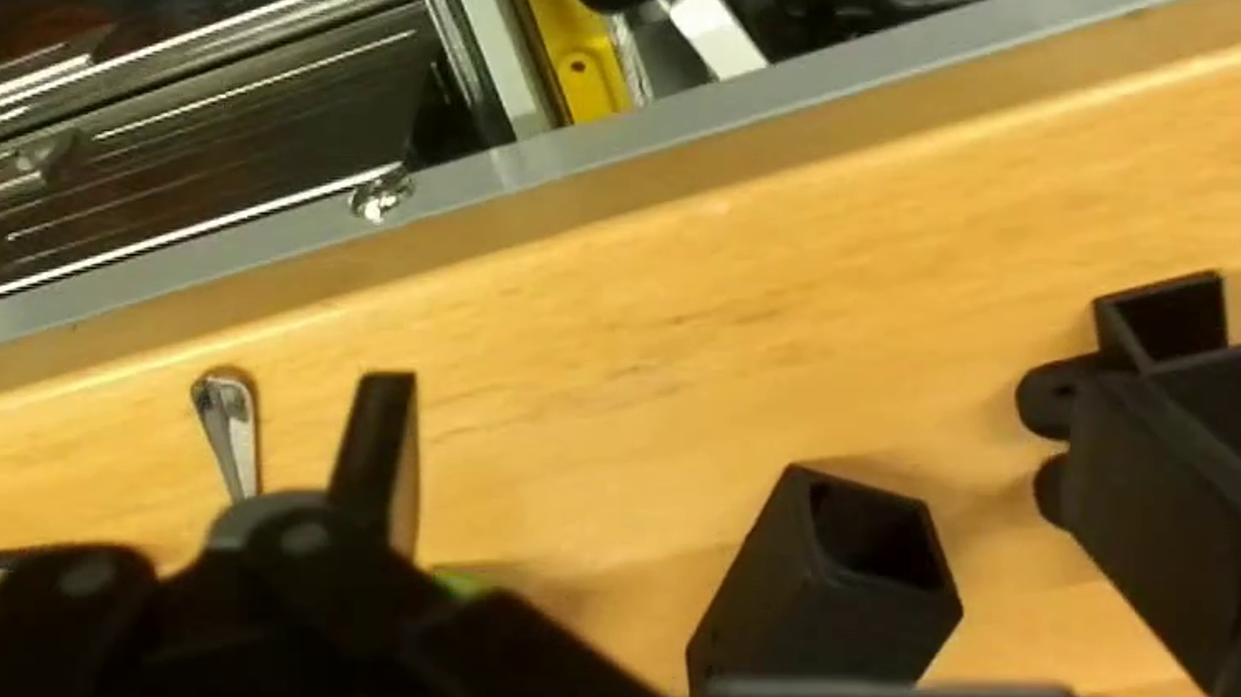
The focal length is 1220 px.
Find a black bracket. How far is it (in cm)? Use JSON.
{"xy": [1165, 346], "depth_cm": 31.6}
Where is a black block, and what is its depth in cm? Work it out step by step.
Location: (833, 603)
Edge pixels: (723, 581), (948, 568)
Apparent span = √((948 - 723)² + (581 - 568)²) = 225 px
Physical span ≈ 6.4 cm
Depth = focal length × physical span / apparent span = 1220 × 6.4 / 225 = 34.7 cm
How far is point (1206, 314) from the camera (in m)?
0.311
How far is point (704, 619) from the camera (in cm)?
37.8
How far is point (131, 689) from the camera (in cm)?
9.9
